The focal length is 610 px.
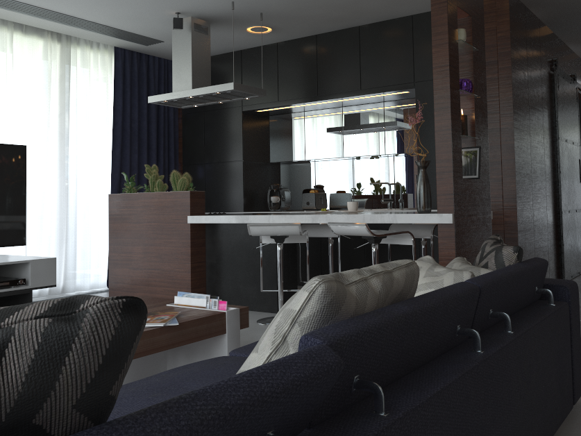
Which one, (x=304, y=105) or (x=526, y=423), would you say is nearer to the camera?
(x=526, y=423)

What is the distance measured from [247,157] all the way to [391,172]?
159 cm

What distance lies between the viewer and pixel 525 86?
5154mm

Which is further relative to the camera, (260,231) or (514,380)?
(260,231)

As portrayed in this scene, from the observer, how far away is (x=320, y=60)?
6.07 metres

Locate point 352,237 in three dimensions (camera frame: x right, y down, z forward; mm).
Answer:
(597, 189, 5924)

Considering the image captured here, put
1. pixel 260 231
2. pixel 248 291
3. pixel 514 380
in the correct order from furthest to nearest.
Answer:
pixel 248 291, pixel 260 231, pixel 514 380

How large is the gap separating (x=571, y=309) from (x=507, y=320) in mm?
725

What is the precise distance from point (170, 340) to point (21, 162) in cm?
236

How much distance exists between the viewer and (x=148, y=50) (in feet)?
21.8

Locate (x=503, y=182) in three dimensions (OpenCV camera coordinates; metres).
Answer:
(1.73, -0.29, 4.91)

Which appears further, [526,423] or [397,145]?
[397,145]

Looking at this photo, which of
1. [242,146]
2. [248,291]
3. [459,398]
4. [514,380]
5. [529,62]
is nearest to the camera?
[459,398]

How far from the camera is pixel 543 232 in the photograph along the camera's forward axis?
18.2 ft

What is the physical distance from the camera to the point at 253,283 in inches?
194

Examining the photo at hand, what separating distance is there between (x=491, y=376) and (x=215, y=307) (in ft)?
5.53

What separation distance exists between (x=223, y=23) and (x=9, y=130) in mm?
2194

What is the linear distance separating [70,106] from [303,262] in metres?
2.82

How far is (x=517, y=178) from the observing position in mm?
4894

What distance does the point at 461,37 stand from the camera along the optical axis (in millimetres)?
3862

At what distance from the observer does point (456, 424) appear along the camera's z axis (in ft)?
4.56

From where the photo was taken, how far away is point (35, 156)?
590cm

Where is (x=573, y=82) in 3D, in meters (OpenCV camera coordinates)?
(3.19, -1.52, 6.72)
